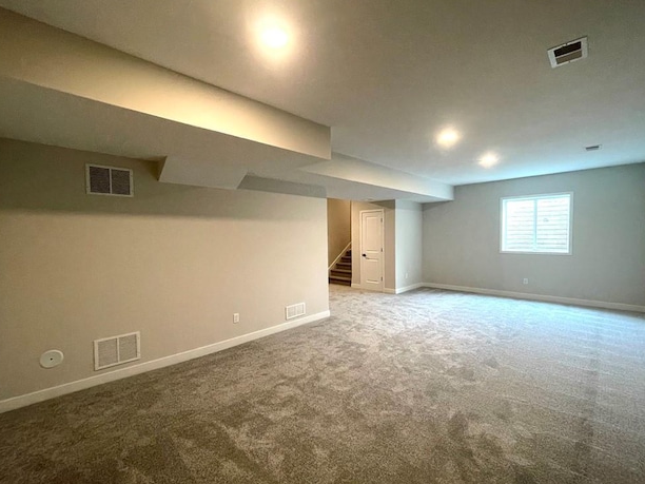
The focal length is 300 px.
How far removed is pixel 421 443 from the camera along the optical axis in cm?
199

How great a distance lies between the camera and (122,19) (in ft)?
5.19

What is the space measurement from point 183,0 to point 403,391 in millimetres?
3154

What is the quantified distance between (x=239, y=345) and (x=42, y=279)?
7.17 feet

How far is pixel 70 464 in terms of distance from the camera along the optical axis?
5.99 ft

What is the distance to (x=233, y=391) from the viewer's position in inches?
106

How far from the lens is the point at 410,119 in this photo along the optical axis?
305 cm

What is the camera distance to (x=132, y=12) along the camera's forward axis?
1532 mm

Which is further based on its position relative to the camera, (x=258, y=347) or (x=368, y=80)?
(x=258, y=347)

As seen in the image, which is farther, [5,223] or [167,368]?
[167,368]

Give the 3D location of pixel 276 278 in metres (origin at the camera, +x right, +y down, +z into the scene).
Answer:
(-0.70, 0.56, 4.48)

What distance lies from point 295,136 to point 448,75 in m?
1.37

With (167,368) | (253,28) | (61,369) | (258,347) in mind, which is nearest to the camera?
(253,28)

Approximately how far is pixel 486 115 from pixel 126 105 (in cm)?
314

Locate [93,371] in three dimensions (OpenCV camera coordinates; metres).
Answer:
(-2.25, 1.27, 2.84)

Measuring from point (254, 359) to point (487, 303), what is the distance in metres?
4.94

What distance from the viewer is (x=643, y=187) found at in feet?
17.1

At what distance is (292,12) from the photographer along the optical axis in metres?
1.57

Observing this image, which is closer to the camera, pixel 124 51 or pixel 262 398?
pixel 124 51

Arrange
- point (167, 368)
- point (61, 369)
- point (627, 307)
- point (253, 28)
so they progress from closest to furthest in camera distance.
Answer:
point (253, 28) → point (61, 369) → point (167, 368) → point (627, 307)

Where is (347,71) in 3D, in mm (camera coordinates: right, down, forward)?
(173, -1215, 2123)

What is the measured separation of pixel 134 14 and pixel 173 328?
2959 millimetres

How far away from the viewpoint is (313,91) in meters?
2.40
